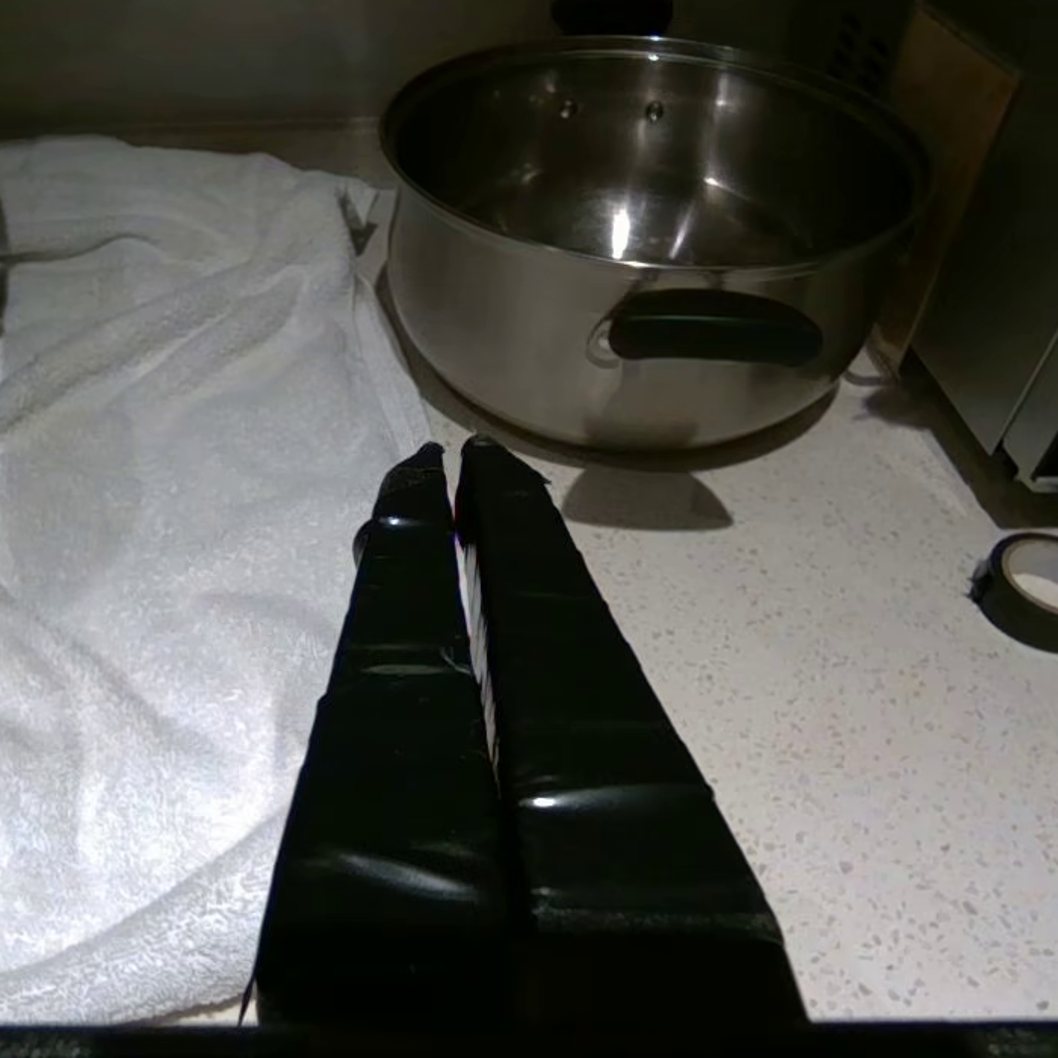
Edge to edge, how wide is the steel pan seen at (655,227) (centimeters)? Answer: Close to 22 centimeters.
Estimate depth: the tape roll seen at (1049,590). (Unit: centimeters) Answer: The tape roll seen at (1049,590) sits about 40 centimeters away.
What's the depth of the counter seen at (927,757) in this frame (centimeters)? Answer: It's 35 centimeters away.
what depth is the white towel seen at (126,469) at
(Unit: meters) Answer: That's 0.44 meters.
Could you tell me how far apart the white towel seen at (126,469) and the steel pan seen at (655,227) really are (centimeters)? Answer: It's about 32 centimeters.
